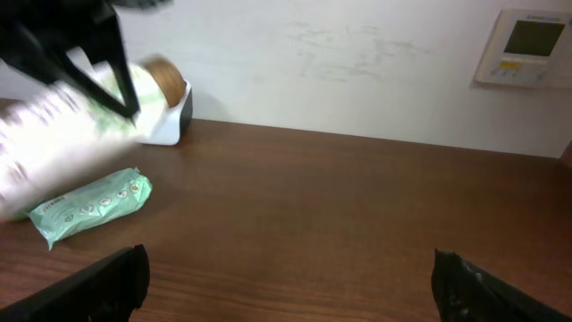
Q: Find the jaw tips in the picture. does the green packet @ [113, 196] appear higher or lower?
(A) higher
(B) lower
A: A
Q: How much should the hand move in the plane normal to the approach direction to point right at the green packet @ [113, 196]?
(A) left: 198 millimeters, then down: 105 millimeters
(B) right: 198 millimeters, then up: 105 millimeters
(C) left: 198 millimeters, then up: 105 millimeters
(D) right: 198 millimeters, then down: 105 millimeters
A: A
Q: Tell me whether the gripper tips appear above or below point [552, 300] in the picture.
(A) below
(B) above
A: B
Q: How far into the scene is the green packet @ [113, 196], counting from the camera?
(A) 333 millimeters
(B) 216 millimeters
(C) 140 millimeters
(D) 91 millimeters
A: A
